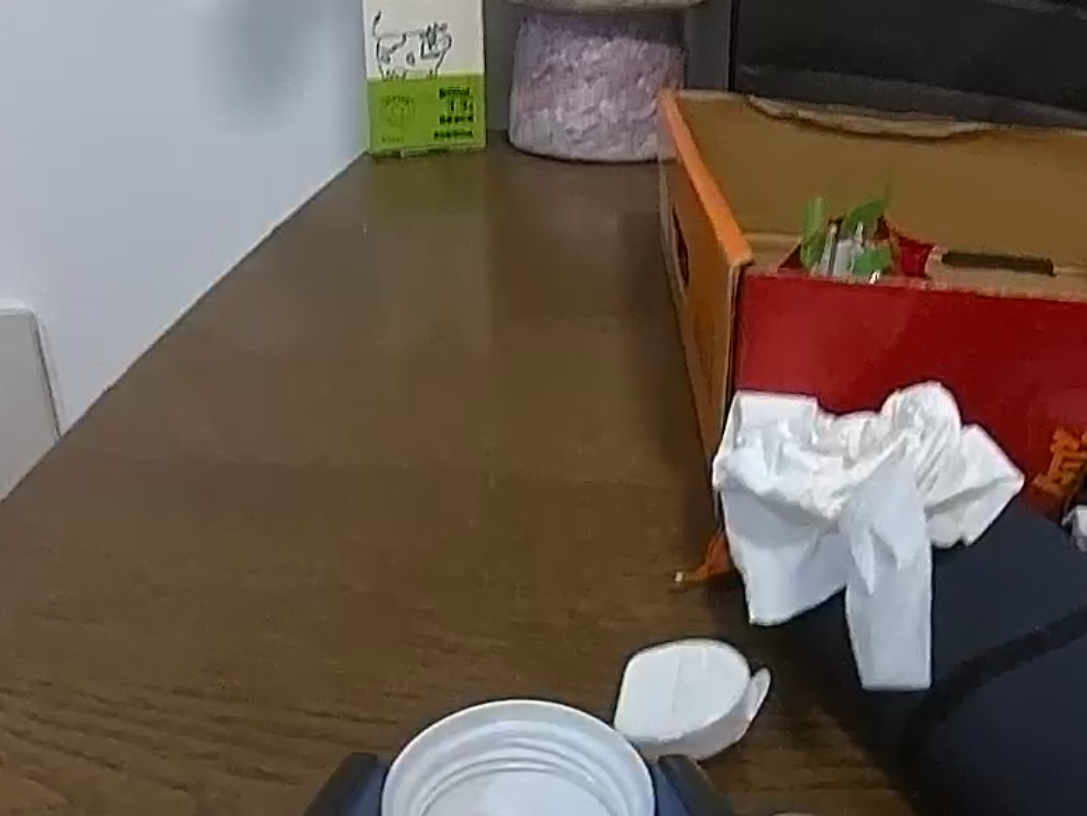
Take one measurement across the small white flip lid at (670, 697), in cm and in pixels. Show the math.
Actual size ≈ 3.0 cm
Edges: (618, 695), (763, 703)
Size in the image = √((763 − 618)² + (703 − 695)²) = 145 px
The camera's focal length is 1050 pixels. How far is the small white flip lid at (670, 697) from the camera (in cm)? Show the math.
Depth = focal length × actual size / size in the image = 1050 × 3.0 / 145 = 21.7 cm
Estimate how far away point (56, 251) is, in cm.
81.8
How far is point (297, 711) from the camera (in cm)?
22.3
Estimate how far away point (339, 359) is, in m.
0.369
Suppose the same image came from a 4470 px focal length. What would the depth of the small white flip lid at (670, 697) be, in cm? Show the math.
Depth = focal length × actual size / size in the image = 4470 × 3.0 / 145 = 92.5 cm
